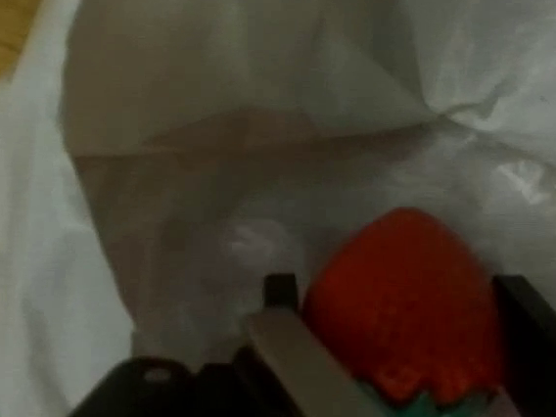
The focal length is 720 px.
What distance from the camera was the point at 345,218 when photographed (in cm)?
18.1

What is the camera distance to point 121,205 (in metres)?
0.182

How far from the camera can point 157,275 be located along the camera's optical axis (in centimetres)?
18.9

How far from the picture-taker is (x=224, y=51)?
142 mm

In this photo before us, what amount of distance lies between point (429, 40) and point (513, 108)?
2.5cm

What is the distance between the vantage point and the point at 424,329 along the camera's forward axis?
144 mm

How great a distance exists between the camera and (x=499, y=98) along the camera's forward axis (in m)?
0.161

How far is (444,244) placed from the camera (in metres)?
0.159

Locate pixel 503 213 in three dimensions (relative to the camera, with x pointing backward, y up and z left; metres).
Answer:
(-0.177, -0.001, -0.055)

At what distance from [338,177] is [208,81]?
0.046 metres

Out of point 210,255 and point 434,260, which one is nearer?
point 434,260

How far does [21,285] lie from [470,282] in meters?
0.092

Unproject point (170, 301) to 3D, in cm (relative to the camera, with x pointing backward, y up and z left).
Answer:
(-19.0, -2.5, 2.9)

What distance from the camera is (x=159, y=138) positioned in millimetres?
160

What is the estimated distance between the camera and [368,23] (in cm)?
15.6

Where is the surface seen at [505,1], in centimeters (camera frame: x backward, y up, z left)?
(-15.4, 4.4, -4.8)

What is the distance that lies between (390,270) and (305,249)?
3.6cm

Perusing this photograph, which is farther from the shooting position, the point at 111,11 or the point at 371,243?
the point at 371,243

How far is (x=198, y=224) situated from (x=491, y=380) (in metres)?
0.081

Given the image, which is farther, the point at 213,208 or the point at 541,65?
the point at 213,208

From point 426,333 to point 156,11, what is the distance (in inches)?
3.15

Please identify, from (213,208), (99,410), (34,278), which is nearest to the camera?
(99,410)

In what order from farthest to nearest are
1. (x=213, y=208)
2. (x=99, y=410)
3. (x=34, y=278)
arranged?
(x=213, y=208) > (x=34, y=278) > (x=99, y=410)
